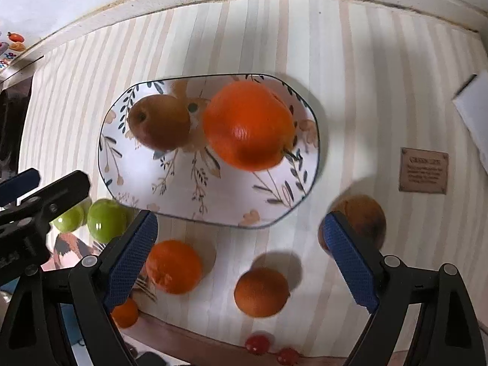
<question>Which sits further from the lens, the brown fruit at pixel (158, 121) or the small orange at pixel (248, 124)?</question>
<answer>the brown fruit</answer>
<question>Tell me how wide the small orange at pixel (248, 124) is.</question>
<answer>approximately 8 centimeters</answer>
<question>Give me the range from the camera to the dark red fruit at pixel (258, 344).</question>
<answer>approximately 20 centimeters</answer>
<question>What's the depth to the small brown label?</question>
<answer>approximately 20 centimeters</answer>
